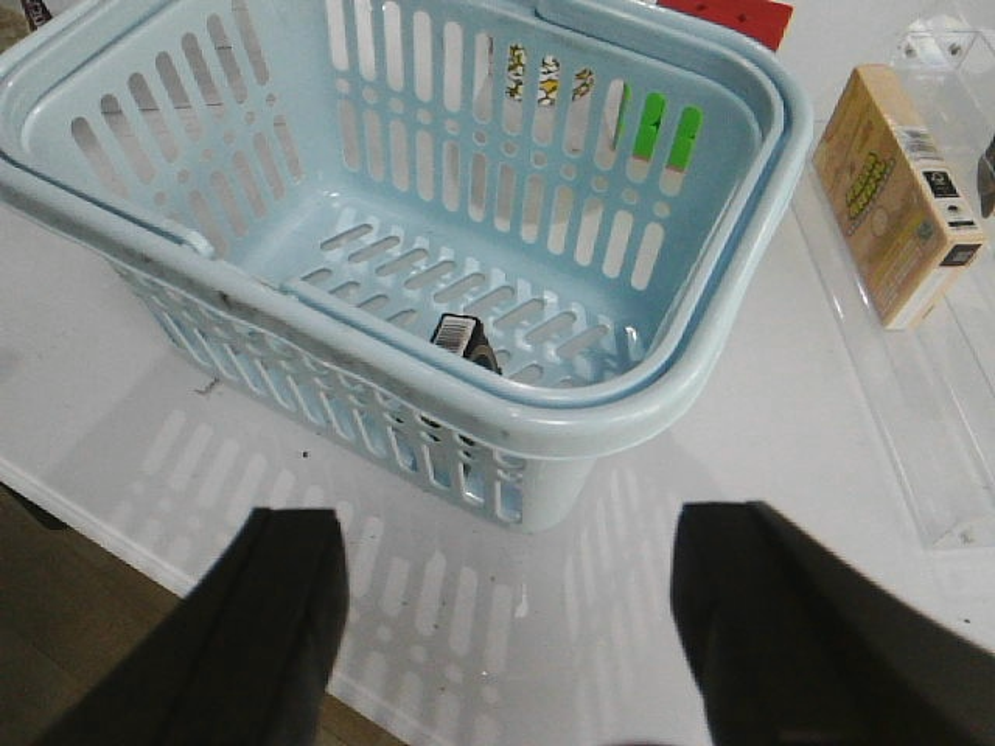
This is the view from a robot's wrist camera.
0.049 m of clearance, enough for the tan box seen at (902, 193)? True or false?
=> false
